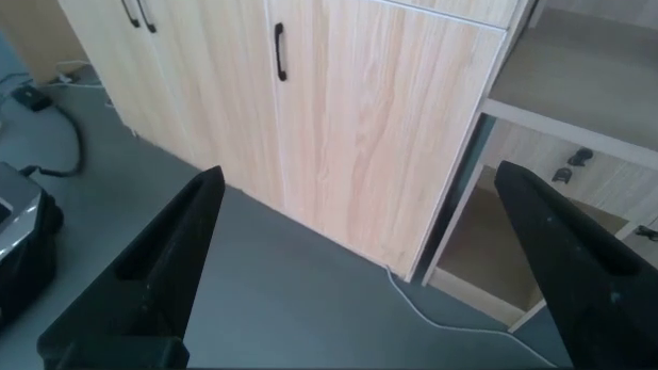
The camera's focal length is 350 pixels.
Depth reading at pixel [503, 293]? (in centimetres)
~96.8 cm

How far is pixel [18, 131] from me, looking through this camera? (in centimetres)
~141.9 cm

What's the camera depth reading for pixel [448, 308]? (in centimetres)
~104.4 cm

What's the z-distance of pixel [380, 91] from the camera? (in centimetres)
~67.1 cm

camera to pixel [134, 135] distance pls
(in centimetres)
~140.9 cm

